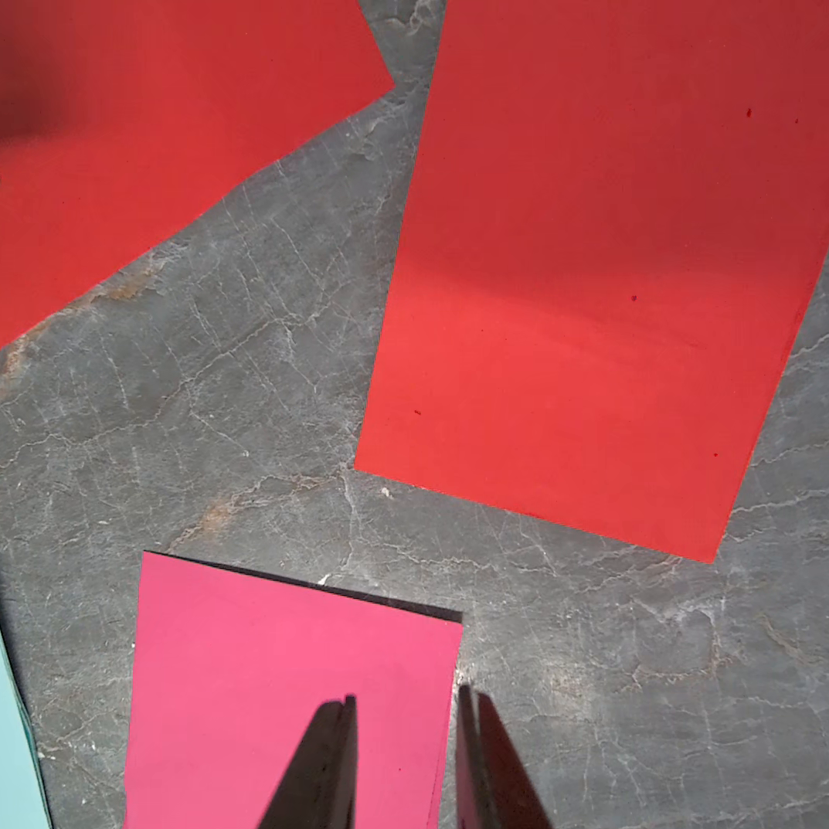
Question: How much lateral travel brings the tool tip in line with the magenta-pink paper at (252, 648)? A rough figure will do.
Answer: left 69mm

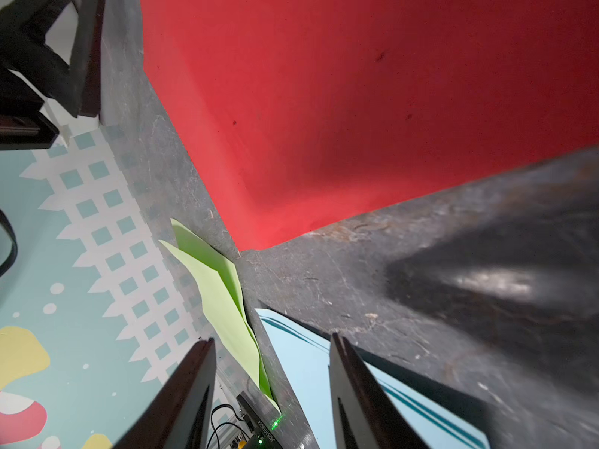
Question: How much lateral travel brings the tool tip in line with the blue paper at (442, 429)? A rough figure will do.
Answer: right 65mm

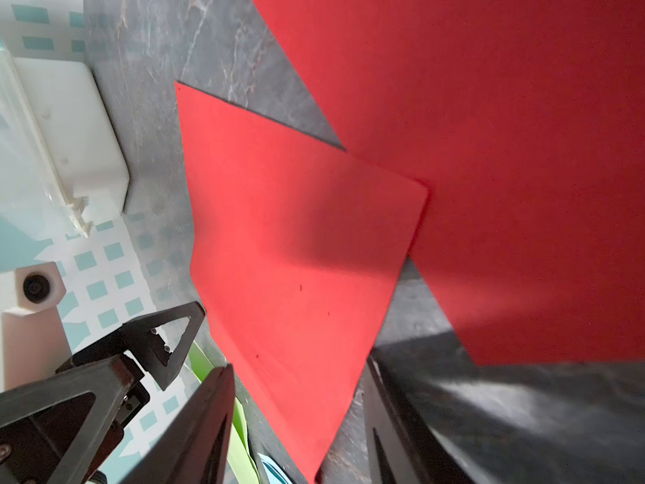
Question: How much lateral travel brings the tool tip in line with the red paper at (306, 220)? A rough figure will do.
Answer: right 4mm

